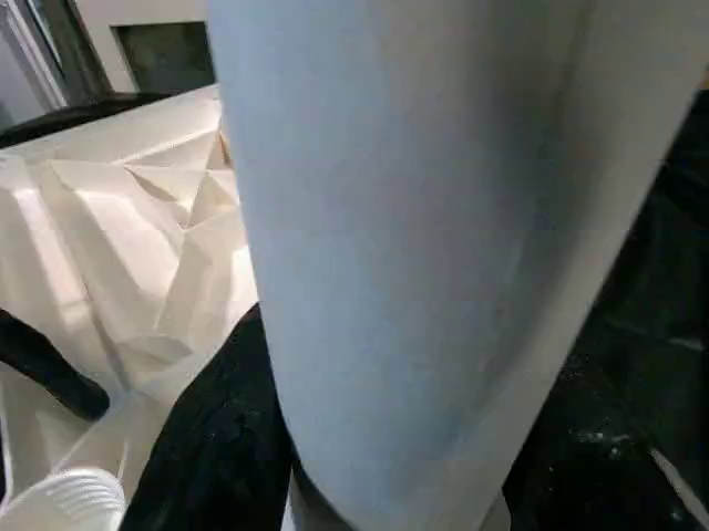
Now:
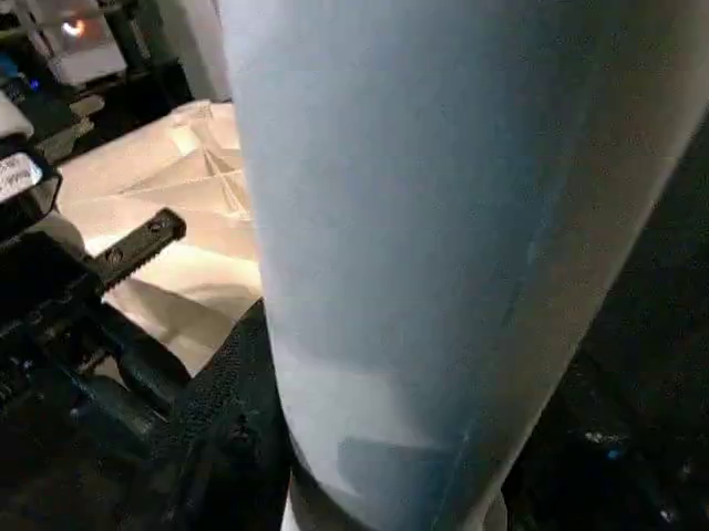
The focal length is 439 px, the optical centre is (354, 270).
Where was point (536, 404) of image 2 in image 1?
on the gripper
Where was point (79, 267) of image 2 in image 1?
out of view
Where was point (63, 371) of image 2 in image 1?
out of view
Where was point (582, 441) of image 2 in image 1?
on the gripper
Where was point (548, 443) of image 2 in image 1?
on the gripper
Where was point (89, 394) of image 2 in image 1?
out of view
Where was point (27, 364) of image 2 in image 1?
out of view
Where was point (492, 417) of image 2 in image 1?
on the gripper
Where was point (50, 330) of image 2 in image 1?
out of view
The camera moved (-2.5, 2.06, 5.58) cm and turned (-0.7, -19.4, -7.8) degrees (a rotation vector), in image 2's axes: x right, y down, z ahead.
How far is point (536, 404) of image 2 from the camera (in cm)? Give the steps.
In image 1: it moves with the camera, so can't triangulate
Estimated depth ≈ 6.4 cm
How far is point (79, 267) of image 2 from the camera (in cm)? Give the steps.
In image 1: out of view, so can't triangulate
Estimated depth ≈ 18.5 cm
